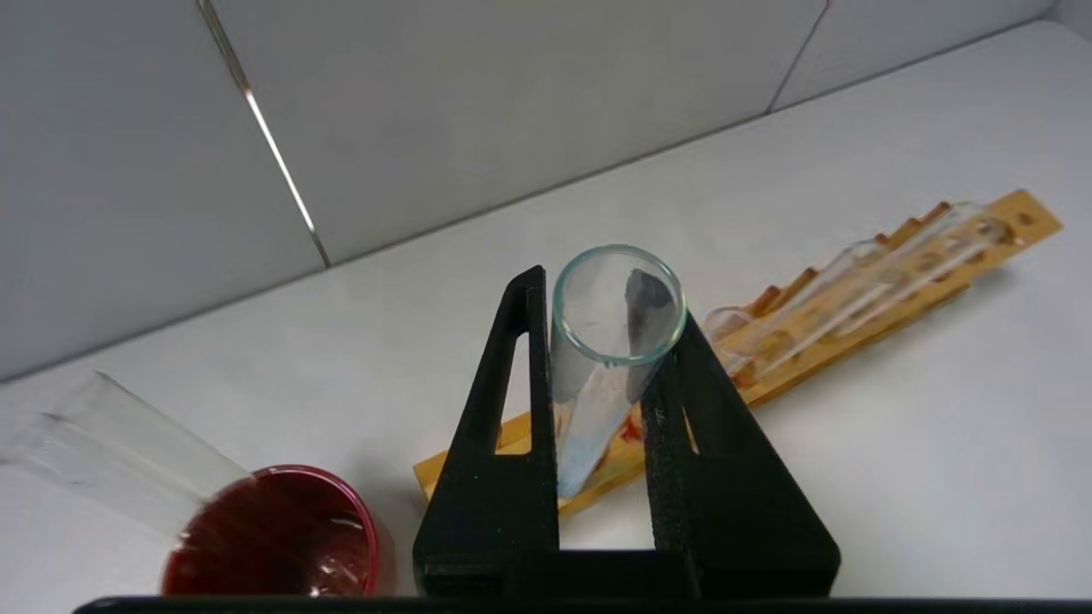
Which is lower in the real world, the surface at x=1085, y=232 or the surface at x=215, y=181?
the surface at x=1085, y=232
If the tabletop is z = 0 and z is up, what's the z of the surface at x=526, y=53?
13.2 centimetres
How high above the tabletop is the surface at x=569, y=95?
9.2 centimetres
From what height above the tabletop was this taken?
33.9 centimetres
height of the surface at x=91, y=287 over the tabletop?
5.7 centimetres
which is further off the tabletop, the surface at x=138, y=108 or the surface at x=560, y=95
the surface at x=138, y=108
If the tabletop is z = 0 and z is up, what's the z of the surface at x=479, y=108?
10.3 centimetres
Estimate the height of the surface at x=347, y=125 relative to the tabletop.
11.7 centimetres
